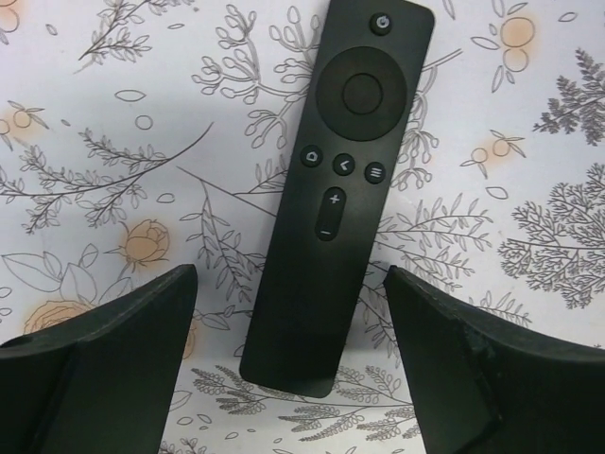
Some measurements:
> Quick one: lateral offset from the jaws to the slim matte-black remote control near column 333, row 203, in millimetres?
Right 15 millimetres
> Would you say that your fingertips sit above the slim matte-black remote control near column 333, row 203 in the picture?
No
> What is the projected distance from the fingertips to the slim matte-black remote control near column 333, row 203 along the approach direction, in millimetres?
About 12 millimetres
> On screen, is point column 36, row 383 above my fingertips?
No
